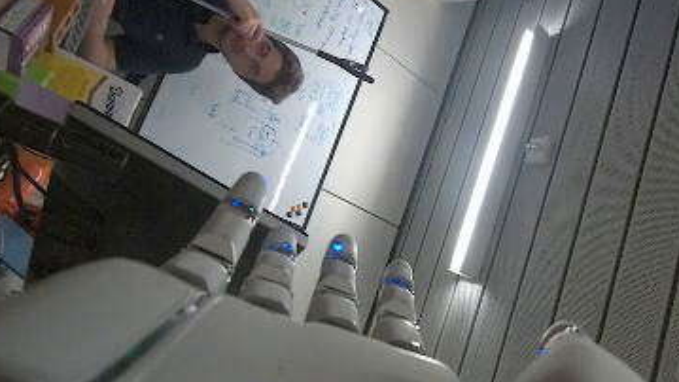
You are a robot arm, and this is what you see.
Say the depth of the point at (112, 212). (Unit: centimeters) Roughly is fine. 73 centimeters
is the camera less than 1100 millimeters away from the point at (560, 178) no
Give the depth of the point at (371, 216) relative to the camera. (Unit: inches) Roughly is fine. 97 inches
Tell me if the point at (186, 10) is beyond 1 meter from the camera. yes
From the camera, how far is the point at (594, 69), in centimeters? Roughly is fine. 167 centimeters
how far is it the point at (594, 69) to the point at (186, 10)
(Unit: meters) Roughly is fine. 1.57 meters
